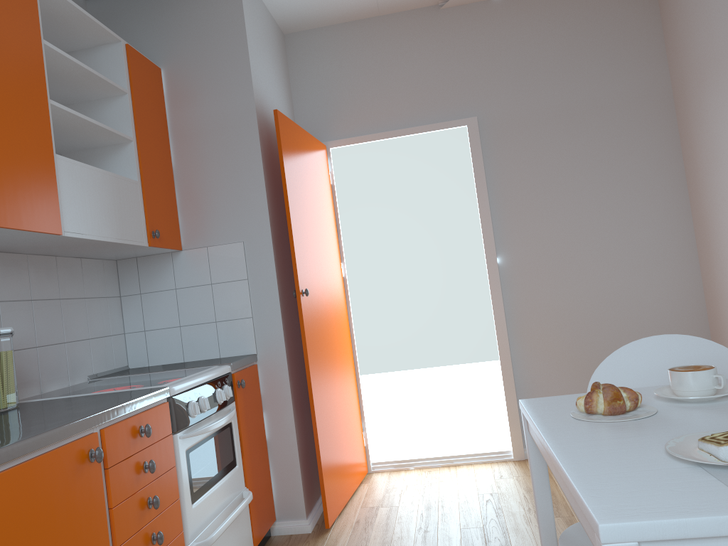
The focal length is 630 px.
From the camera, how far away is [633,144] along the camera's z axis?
3.68 metres

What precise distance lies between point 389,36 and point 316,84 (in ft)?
1.77

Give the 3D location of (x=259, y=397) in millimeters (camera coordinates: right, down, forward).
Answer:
(-407, 629, 3006)

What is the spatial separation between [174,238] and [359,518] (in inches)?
64.3

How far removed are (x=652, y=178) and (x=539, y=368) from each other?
4.20 ft

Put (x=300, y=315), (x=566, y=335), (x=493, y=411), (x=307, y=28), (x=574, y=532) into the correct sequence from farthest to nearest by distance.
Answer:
(x=493, y=411), (x=307, y=28), (x=566, y=335), (x=300, y=315), (x=574, y=532)

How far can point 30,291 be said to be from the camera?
2.49 metres

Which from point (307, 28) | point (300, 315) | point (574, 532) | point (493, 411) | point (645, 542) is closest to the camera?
point (645, 542)

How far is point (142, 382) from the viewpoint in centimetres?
236

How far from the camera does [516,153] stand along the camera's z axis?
3782 mm

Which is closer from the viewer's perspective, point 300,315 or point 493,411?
point 300,315

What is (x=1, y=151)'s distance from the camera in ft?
6.21

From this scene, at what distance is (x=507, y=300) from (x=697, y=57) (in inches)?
64.0

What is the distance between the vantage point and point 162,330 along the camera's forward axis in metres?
3.13

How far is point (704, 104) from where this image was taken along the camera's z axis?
326cm

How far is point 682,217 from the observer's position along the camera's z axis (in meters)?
3.63

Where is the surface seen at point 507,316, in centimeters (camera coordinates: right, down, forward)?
(97, 30, 376)

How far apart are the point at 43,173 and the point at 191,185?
108 cm

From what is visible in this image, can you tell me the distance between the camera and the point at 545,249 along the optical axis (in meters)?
3.74

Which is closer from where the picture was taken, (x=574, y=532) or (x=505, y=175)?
(x=574, y=532)

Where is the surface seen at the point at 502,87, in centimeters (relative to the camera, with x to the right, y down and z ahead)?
(95, -108, 380)

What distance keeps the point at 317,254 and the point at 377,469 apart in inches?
55.9
